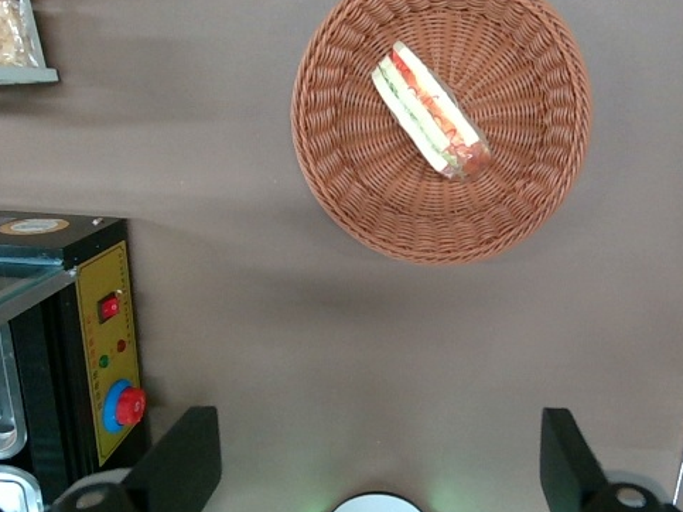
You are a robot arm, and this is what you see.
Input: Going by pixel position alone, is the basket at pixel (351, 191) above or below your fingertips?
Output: Above
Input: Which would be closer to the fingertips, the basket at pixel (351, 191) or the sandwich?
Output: The sandwich
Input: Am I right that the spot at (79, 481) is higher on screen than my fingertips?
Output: No
